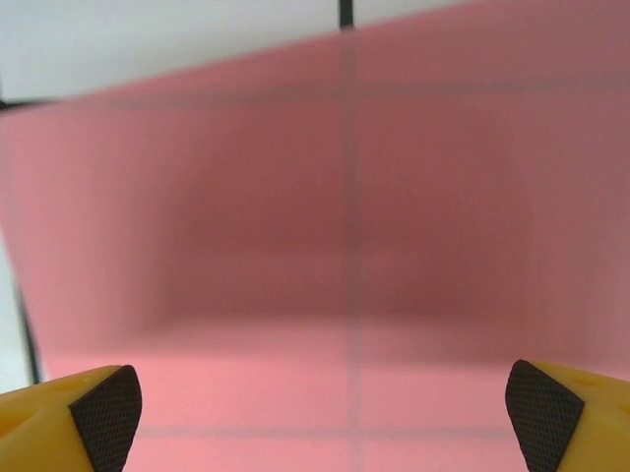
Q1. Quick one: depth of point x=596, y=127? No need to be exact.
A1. approximately 102 millimetres

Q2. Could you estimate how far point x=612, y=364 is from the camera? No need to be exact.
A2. approximately 112 millimetres

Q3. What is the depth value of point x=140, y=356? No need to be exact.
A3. approximately 119 millimetres

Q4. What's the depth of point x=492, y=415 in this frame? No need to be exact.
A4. approximately 117 millimetres

